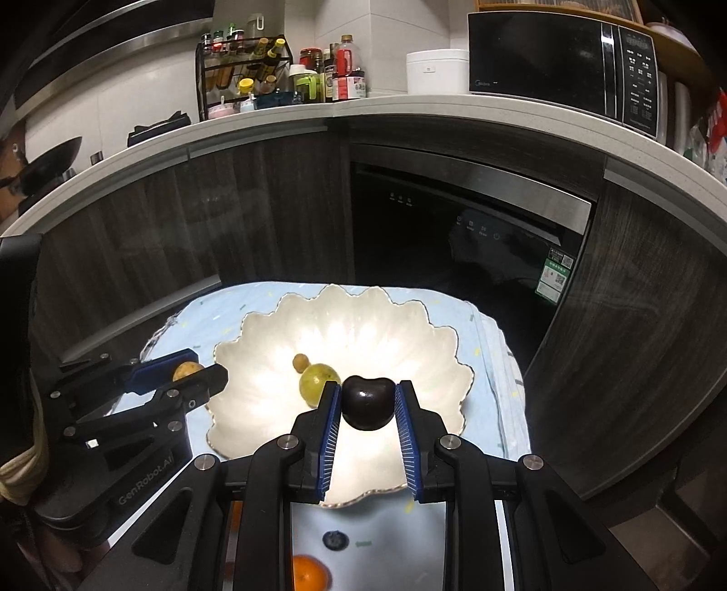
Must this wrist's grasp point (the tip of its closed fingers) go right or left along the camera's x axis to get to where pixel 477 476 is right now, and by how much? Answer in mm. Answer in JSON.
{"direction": "right", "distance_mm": 27}

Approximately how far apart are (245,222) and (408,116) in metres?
0.458

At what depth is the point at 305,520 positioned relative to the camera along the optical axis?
0.208 m

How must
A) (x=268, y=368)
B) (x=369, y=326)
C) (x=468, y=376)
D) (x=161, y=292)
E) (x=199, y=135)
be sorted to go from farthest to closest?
(x=161, y=292)
(x=199, y=135)
(x=369, y=326)
(x=268, y=368)
(x=468, y=376)

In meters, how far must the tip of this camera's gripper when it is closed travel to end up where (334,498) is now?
0.124

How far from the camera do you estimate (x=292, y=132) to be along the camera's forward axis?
56.8cm

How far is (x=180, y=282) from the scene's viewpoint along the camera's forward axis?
1.952 ft

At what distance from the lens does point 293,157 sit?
609 mm

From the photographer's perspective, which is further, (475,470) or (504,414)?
(504,414)

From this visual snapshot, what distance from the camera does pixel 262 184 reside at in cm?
60.3

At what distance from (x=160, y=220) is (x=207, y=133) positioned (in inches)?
8.76

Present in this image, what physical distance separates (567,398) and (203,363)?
0.616 metres

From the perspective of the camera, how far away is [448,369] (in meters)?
0.289

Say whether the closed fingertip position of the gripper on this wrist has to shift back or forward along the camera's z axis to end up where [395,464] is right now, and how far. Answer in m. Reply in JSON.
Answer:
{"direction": "forward", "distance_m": 0.107}

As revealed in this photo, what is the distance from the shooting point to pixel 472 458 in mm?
66

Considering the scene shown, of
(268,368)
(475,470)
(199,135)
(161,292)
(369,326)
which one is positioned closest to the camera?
(475,470)

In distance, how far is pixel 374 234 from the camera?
714 millimetres

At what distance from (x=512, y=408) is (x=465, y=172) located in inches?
14.76

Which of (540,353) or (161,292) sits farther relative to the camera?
(161,292)

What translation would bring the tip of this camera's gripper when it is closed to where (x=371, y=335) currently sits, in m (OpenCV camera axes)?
(0.004, -0.008, 0.244)

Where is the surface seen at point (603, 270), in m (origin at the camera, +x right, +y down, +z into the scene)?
(0.327, -0.060, 0.283)

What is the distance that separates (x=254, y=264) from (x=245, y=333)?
43.4cm

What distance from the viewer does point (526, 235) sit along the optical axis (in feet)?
1.227

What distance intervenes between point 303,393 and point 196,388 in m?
0.171

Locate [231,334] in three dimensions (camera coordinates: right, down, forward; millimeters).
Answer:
(-218, 33, 410)

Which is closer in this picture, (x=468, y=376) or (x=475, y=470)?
(x=475, y=470)

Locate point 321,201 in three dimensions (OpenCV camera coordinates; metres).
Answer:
(-0.128, -0.313, 0.728)
